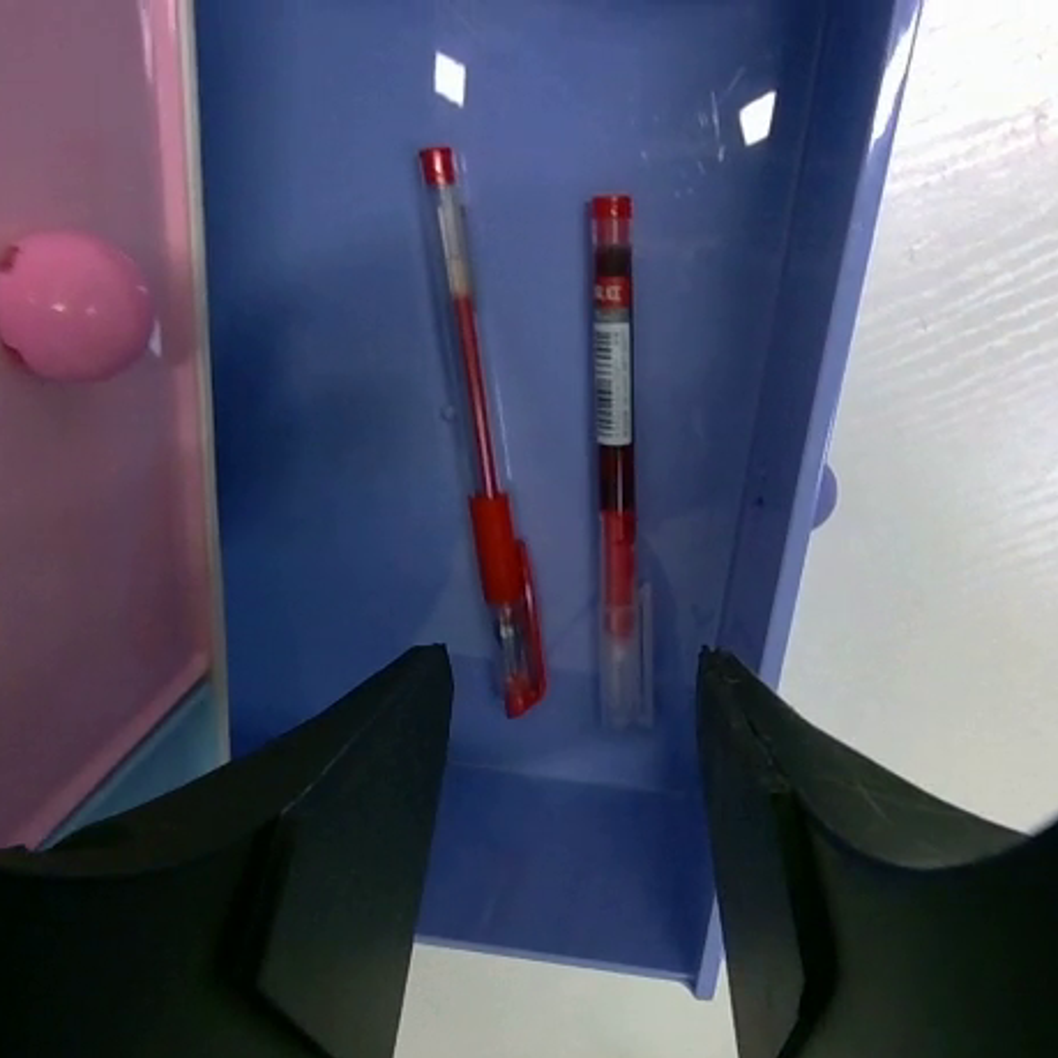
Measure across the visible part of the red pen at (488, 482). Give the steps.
True span ≈ 14.8 cm
Endpoints: (428, 151), (530, 709)
Span in the image = √((530 − 428)² + (709 − 151)²) = 567 px
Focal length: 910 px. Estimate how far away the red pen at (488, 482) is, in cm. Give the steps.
Depth = focal length × true span ÷ span in the image = 910 × 14.8 ÷ 567 = 23.8 cm
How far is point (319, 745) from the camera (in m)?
0.099
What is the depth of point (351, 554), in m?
0.253
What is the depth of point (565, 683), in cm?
26.2
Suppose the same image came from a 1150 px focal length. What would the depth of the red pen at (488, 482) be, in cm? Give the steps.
Depth = focal length × true span ÷ span in the image = 1150 × 14.8 ÷ 567 = 30.0 cm
